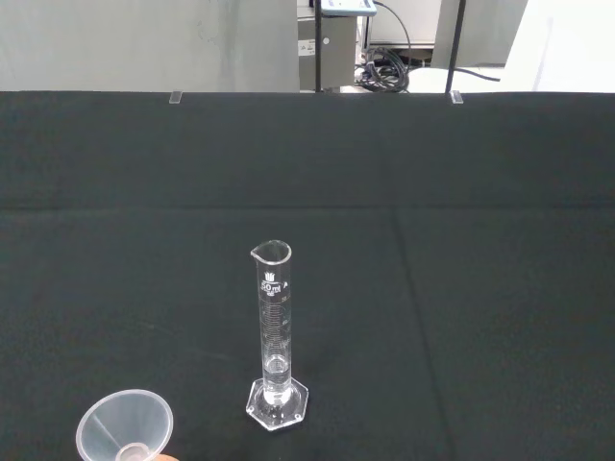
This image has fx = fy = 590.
The cylinder located at x=274, y=336 and the spot at pixel x=165, y=99: distance?
A. 65.0 cm
B. 247.4 cm
C. 126.8 cm
A. 65.0 cm
Is the cylinder located at x=274, y=336 in excess of 40 cm from the lens?
A. Yes
B. No
A. Yes
Quick sanity check: the spot at pixel x=294, y=279 more than 200 cm out from the camera?
A. No
B. Yes
A. No
Could you work out the distance between the spot at pixel x=395, y=303 and the spot at pixel x=35, y=397?
A. 38.2 cm
B. 19.9 cm
A. 38.2 cm
What is the Euclidean distance between the spot at pixel x=457, y=393 and the spot at pixel x=560, y=337?
A. 23.9 cm
B. 14.5 cm
C. 39.6 cm
B. 14.5 cm
How far is the spot at pixel x=165, y=99 from me, looking through this camera?
A. 101.9 cm
B. 200.2 cm
C. 393.5 cm
D. 51.9 cm
A. 101.9 cm
